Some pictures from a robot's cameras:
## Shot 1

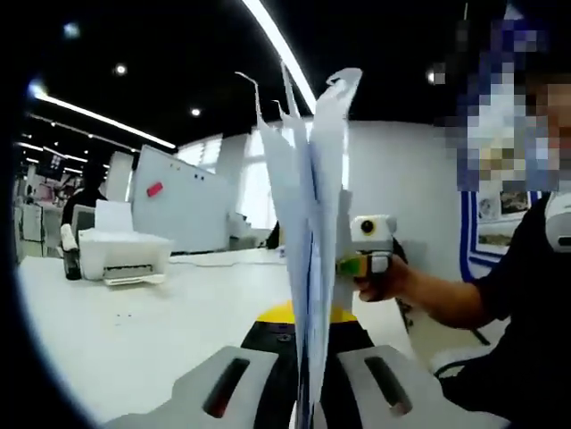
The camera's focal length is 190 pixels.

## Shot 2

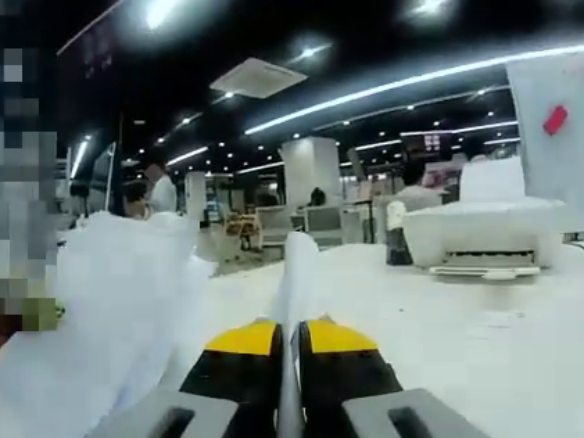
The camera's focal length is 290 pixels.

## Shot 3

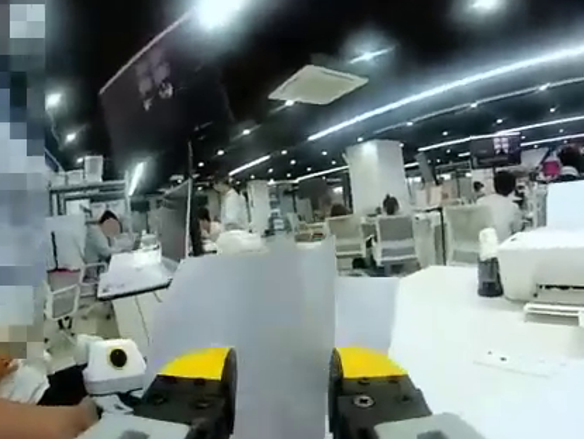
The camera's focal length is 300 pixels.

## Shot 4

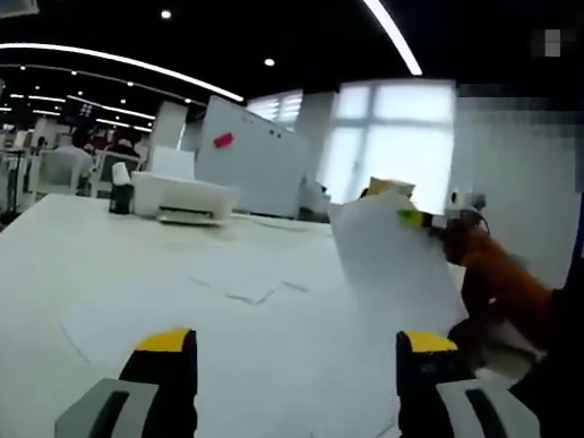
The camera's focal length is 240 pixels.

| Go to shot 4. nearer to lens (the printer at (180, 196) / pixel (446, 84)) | The printer at (180, 196). |
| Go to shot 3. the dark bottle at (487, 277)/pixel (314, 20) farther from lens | Pixel (314, 20). |
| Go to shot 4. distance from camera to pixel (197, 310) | 1.0 ft. |
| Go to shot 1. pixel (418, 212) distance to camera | 6.8 ft. |
